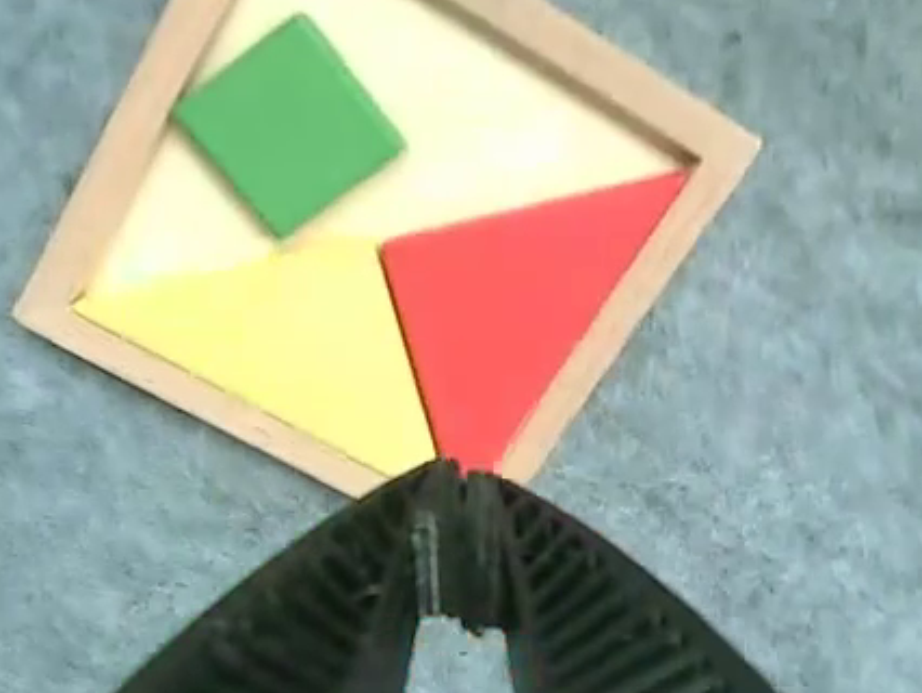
Operator: Teleop here, how wide is the green square so I can set the jaws (mm)?
Robot: 35
Operator: Please tell me the depth of the green square as seen from the camera. In mm, please.
Robot: 205
Operator: Let me check the distance from the red triangle at pixel (498, 293) to the green square at pixel (293, 131). In mm, please.
Robot: 56
